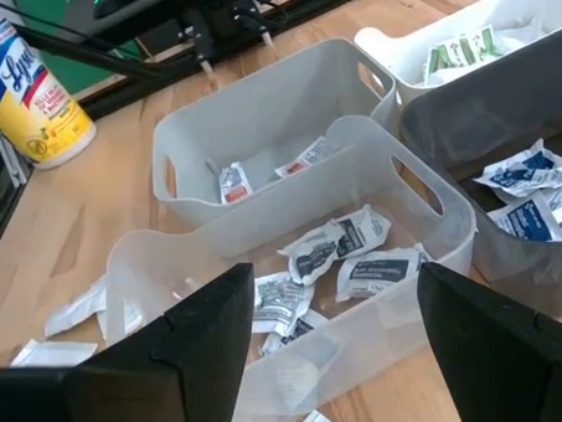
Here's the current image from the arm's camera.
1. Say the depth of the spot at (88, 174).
557 mm
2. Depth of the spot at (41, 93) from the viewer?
556 mm
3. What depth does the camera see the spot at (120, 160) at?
548 mm
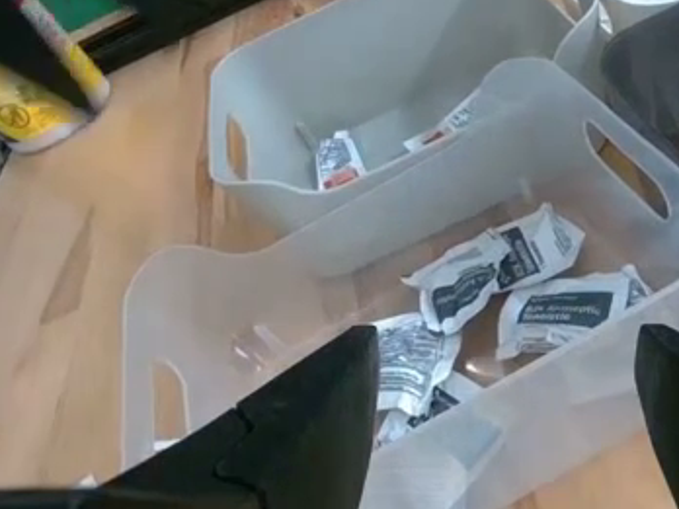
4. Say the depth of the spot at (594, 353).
160 mm
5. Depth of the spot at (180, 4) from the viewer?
662 mm
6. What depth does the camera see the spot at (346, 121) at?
421 mm
